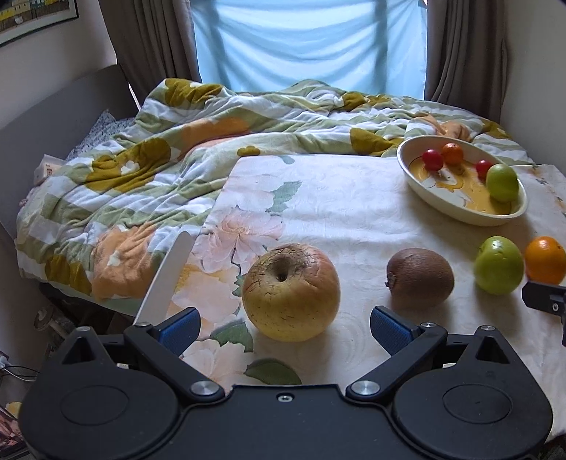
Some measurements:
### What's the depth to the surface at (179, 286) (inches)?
9.3 in

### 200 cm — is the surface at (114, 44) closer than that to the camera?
Yes

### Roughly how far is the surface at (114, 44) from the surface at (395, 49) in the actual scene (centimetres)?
155.4 cm

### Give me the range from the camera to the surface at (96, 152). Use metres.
0.774 m

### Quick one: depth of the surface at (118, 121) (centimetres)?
108.3 cm

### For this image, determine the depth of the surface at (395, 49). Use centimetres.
116.1 cm

